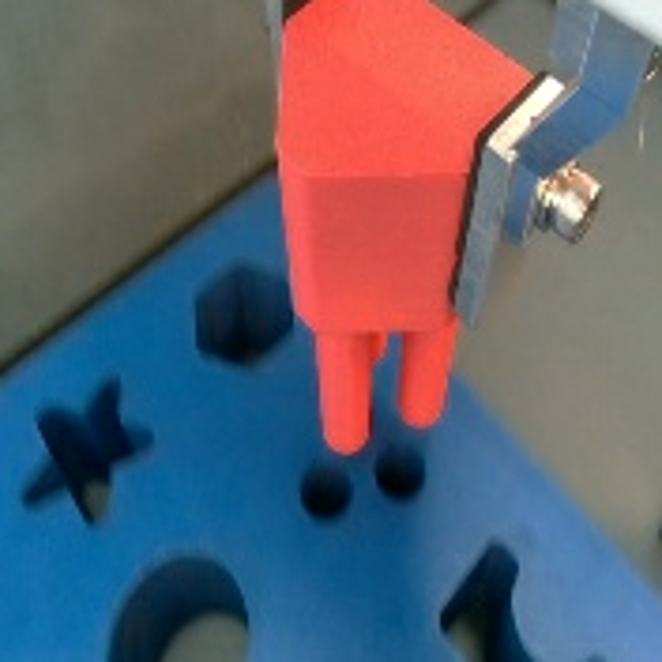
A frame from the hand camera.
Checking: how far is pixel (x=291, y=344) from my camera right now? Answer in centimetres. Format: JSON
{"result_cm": 23.5}
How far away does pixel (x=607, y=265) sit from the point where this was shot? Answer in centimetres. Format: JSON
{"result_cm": 31.5}
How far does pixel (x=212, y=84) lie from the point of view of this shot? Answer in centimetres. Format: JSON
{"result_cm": 33.4}
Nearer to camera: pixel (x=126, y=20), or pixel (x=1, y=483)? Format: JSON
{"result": "pixel (x=1, y=483)"}
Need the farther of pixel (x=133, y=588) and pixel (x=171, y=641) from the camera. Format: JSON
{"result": "pixel (x=171, y=641)"}
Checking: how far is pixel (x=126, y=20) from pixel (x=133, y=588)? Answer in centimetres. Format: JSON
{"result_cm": 20.9}
